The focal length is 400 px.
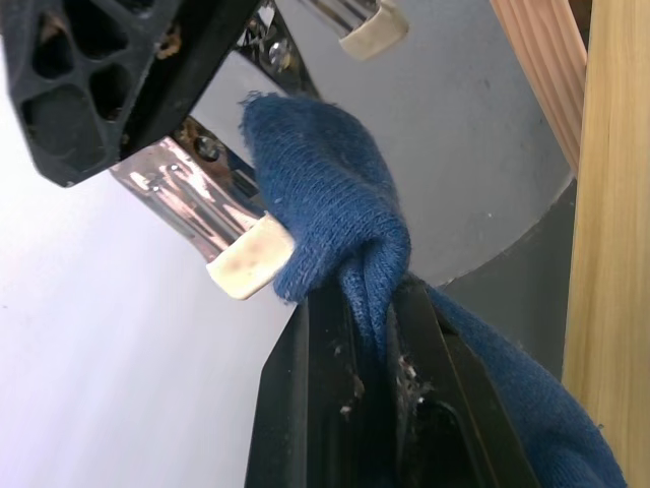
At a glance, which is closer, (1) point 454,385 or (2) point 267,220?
(1) point 454,385

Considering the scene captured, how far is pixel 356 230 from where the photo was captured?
7.7 centimetres

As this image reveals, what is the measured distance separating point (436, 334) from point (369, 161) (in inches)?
1.88

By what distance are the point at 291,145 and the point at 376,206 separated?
2.5cm

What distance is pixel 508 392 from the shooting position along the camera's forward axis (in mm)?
83

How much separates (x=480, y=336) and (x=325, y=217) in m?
0.044

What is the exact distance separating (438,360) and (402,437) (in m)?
0.013

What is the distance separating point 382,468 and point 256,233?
54mm

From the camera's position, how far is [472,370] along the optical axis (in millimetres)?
67

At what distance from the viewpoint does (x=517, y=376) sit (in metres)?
0.087

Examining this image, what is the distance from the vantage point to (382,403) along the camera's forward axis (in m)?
0.067

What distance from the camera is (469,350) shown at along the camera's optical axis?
0.233ft

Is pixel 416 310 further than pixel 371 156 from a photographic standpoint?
No

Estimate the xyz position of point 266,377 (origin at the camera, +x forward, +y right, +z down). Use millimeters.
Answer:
(67, -9, 23)

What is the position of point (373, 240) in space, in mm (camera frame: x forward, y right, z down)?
(78, 10, 0)

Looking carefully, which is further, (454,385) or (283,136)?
(283,136)

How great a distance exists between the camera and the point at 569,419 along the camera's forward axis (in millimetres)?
89

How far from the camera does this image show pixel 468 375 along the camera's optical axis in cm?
6.6

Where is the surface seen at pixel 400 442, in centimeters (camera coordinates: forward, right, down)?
(6.3, 1.3, 3.2)

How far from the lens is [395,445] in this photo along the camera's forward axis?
0.210 feet
